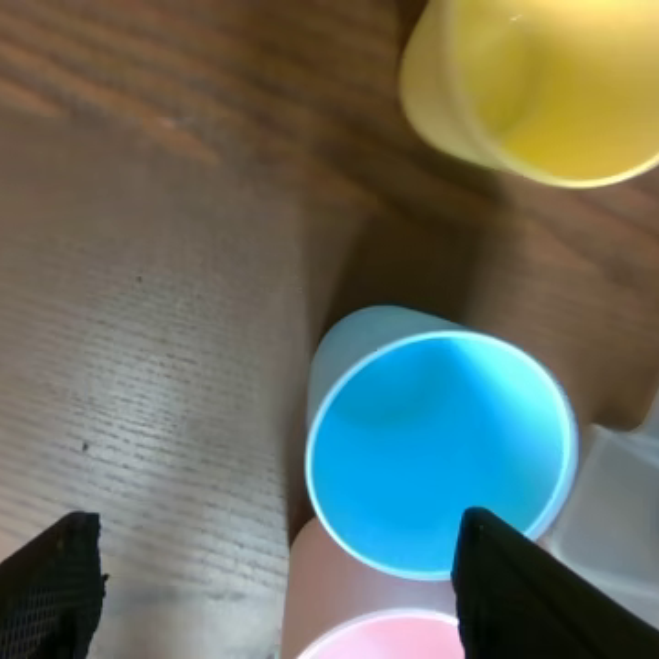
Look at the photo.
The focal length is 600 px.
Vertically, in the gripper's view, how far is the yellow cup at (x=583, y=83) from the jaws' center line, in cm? Up: 6.0 cm
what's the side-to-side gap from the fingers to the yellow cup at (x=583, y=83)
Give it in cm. Right: 10.7 cm
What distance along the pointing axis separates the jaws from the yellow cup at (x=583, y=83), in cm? About 14.2 cm
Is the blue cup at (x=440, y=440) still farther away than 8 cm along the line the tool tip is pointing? Yes
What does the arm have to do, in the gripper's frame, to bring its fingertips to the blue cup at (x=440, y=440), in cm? Right: 6.8 cm, then down: 6.6 cm, then forward: 11.6 cm
